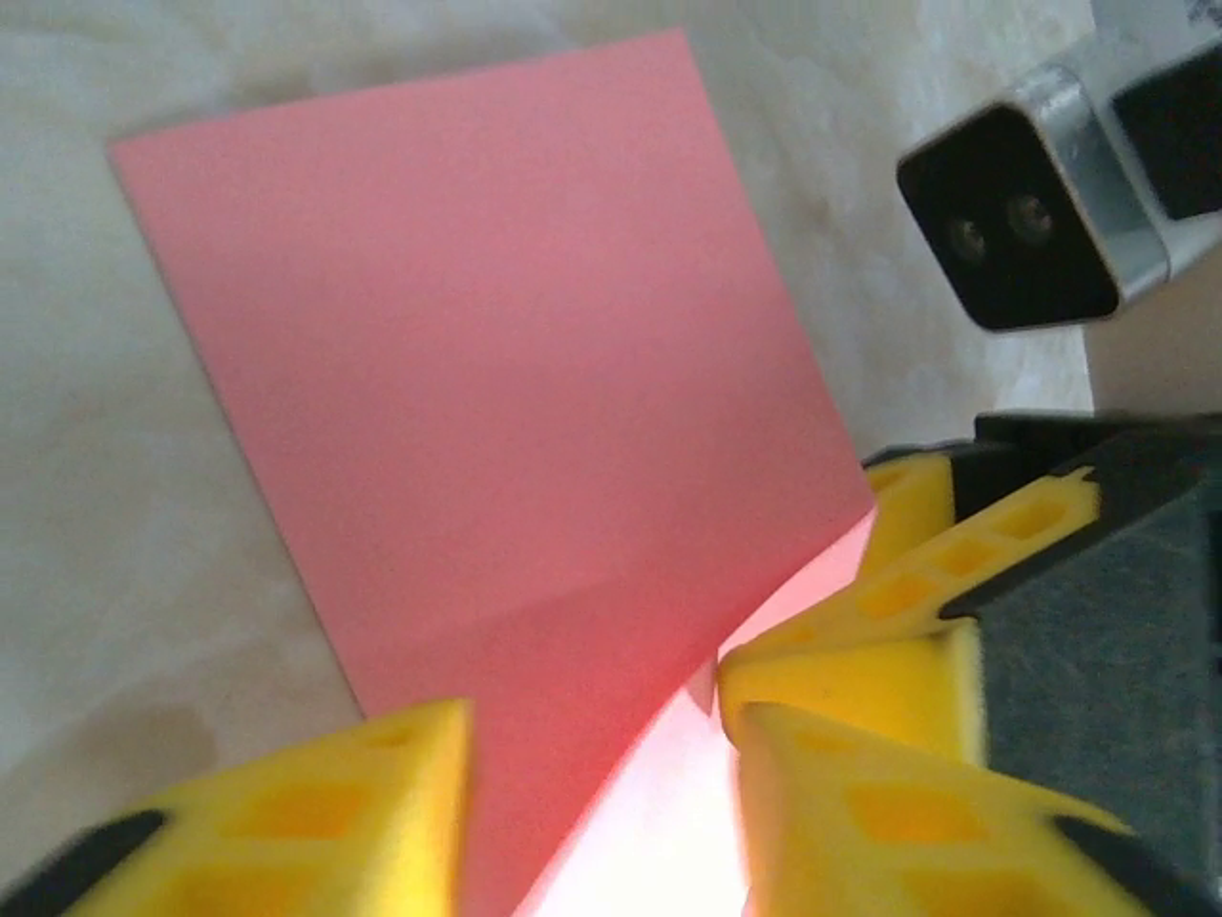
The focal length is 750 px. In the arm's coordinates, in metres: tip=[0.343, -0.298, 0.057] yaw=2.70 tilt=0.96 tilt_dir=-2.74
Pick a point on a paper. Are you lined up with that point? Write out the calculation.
Paper: at (485, 306)
Spot straight below the gripper: (438, 710)
Gap right in the image ≈ 0.004 m
Gap up in the image ≈ 0.071 m
Image right, in the arm's axes = (cos(yaw), sin(yaw)) = (cos(2.70), sin(2.70)) = (-0.904, 0.427)
Image up, in the arm's axes = (-sin(yaw), cos(yaw)) = (-0.427, -0.904)
Move = gap right × image right + gap up × image up = 0.004 × (-0.904, 0.427) + 0.071 × (-0.427, -0.904) = (-0.034, -0.062) m
Target = tip + move = (0.343, -0.298) + (-0.034, -0.062) = (0.309, -0.360) m
Distance to move = √((-0.034)² + (-0.062)²) = 0.071 m
Lined up (within 0.02 m)? 0.071 ≥ 0.02, so no
